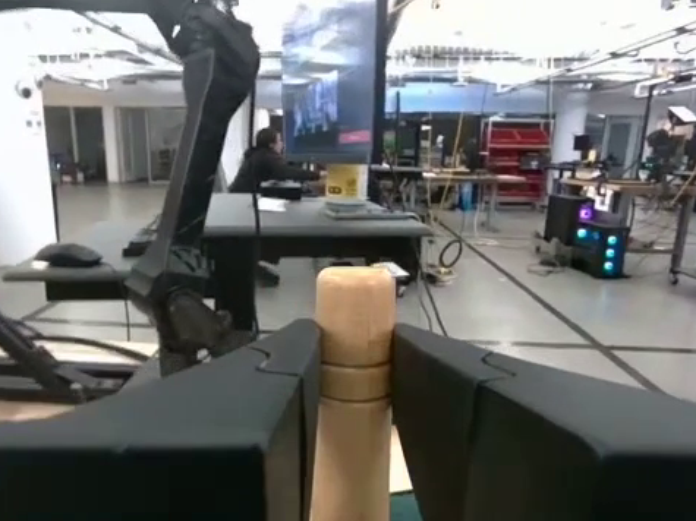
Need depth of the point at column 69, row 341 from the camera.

Approximately 66.5 cm.

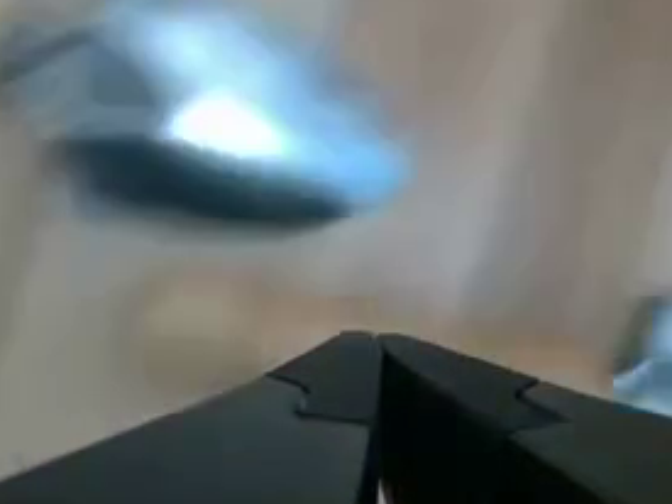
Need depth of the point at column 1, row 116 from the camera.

Approximately 15.0 cm.

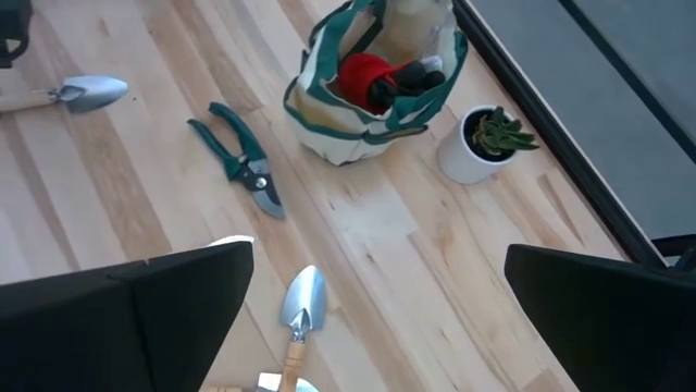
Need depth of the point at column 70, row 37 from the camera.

Approximately 44.7 cm.

